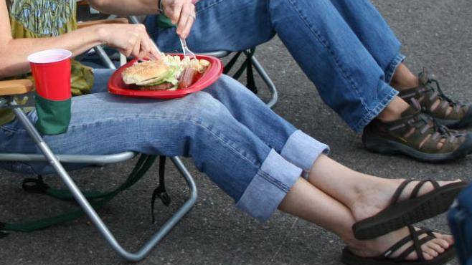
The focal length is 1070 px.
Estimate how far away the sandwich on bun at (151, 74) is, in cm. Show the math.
Edges: (120, 73), (181, 73)
Actual size ≈ 20.1 cm
Apparent size = 181 − 120 = 61 px
Distance = focal length × actual size / apparent size = 1070 × 20.1 / 61 = 352.6 cm
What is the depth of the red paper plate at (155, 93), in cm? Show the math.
Edges: (107, 84), (222, 73)
Actual size ≈ 37.9 cm
Apparent size = √((222 − 107)² + (84 − 73)²) = 116 px
Distance = focal length × actual size / apparent size = 1070 × 37.9 / 116 = 349.6 cm
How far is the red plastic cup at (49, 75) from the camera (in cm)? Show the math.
Edges: (49, 49), (50, 100)
Actual size ≈ 15.6 cm
Apparent size = √((50 − 49)² + (100 − 49)²) = 51 px
Distance = focal length × actual size / apparent size = 1070 × 15.6 / 51 = 327.3 cm
